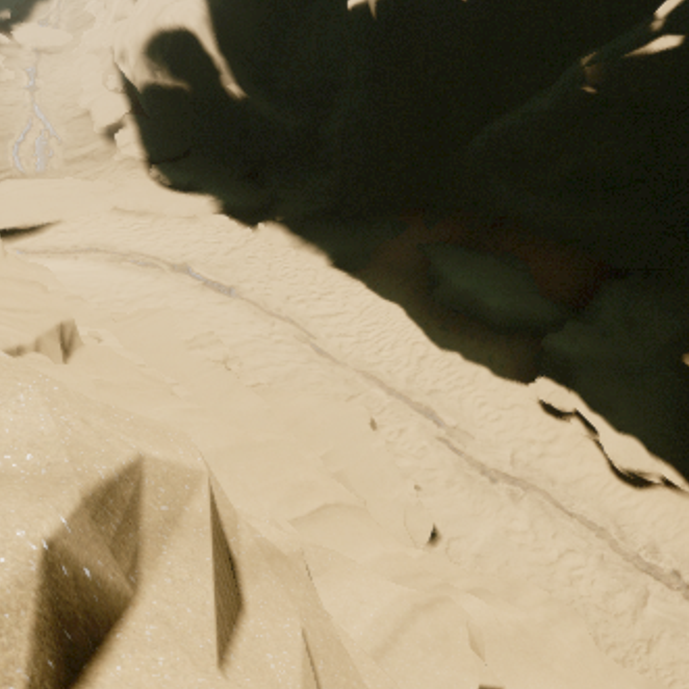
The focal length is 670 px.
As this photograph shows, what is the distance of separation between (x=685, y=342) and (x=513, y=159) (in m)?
5.52

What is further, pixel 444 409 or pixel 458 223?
pixel 458 223

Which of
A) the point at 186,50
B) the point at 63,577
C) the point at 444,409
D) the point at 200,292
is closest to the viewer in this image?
the point at 63,577

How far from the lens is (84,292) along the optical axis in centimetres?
1715

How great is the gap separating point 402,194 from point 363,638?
18238 mm

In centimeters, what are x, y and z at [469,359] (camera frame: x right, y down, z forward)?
(319, 24, 1821)

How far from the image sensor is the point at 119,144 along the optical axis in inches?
984

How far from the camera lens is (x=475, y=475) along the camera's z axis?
51.1 feet

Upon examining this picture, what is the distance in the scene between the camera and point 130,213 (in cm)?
2250

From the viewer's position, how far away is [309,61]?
2106 centimetres

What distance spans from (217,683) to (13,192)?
80.2 ft

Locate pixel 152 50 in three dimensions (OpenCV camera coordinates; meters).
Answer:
(-7.18, -10.99, 23.02)

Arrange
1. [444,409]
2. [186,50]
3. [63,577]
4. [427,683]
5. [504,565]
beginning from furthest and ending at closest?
[186,50] > [444,409] > [504,565] > [427,683] > [63,577]

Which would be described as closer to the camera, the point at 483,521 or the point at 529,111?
the point at 483,521

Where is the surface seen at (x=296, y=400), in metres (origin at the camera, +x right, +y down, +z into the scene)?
(-1.15, 1.15, 15.17)

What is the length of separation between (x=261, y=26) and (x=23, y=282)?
1484 centimetres

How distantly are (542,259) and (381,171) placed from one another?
5.57 m

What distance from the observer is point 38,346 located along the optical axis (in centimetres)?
1049

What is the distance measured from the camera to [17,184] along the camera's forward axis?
2271cm

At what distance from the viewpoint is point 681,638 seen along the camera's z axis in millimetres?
13262

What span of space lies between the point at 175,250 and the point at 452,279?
338 inches

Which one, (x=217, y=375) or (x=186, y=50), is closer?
(x=217, y=375)

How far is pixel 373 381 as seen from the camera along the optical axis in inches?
687
